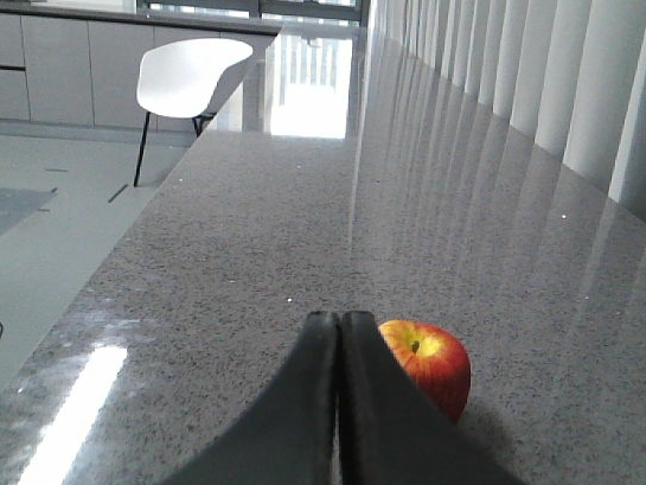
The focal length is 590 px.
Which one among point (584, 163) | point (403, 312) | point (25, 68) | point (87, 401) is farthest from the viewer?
point (25, 68)

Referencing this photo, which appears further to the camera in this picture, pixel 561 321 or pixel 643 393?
pixel 561 321

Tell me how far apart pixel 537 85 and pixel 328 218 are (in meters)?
0.725

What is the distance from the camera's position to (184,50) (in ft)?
8.718

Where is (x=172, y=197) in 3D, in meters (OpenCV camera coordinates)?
(-0.192, -0.058, 0.754)

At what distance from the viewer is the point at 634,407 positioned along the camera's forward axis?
16.90 inches

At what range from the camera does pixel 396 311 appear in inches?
20.85

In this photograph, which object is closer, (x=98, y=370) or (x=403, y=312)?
(x=98, y=370)

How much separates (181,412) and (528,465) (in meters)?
0.221

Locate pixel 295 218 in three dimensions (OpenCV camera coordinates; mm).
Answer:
(-33, -29, 716)

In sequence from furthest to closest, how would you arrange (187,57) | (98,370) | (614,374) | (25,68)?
(25,68)
(187,57)
(614,374)
(98,370)

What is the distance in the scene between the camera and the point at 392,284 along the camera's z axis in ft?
1.900

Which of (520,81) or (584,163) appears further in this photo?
(520,81)

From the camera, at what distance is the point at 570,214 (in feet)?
2.632

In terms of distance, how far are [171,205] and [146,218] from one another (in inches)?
2.02

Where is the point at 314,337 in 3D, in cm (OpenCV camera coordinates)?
(-0.1, 1.7, 10.6)

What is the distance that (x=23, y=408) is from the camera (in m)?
0.388

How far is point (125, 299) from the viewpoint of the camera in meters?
0.519

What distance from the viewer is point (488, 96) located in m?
1.492

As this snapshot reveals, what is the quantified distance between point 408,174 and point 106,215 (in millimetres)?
2333

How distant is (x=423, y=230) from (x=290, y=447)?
0.653m

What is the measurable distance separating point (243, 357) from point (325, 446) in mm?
384

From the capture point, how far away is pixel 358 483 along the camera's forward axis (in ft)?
0.239
